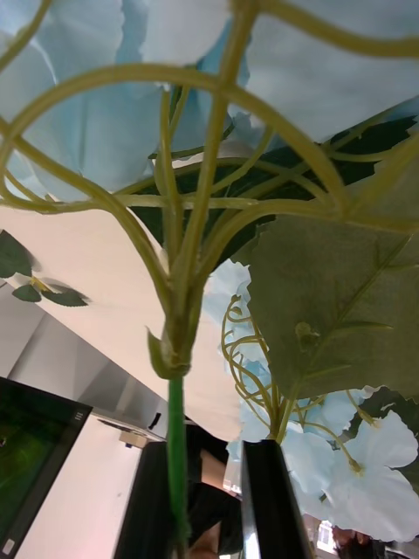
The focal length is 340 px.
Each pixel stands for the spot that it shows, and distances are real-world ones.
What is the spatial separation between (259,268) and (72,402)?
3.548ft

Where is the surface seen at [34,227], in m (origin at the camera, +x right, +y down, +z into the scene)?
(-0.119, -0.037, 0.238)

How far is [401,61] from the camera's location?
0.283 ft

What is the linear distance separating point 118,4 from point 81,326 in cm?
37.8

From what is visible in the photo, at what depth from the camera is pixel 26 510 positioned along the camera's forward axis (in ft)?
2.833

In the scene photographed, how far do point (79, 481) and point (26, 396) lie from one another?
198.1cm

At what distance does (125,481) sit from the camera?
3189 millimetres

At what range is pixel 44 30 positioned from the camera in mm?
107

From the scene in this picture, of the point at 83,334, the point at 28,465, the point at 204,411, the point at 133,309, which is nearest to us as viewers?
the point at 133,309

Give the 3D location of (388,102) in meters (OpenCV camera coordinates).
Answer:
(0.051, -0.049, 0.093)

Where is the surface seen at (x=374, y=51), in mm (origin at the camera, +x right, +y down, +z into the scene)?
(42, -57, 84)

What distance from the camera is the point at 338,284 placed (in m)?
0.119

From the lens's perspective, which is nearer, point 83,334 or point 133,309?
point 133,309

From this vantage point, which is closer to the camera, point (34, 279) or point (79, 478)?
point (34, 279)

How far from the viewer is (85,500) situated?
2.714 meters

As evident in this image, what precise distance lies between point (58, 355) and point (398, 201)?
2628mm

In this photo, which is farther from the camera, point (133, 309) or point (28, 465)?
point (28, 465)

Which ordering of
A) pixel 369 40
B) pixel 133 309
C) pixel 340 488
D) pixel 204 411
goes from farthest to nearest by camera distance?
pixel 204 411 → pixel 133 309 → pixel 340 488 → pixel 369 40

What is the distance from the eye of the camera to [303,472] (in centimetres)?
18.6

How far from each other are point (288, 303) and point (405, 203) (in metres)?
0.050

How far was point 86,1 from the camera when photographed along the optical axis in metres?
0.100

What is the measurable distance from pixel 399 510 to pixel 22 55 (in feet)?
0.785

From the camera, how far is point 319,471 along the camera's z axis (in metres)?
0.182
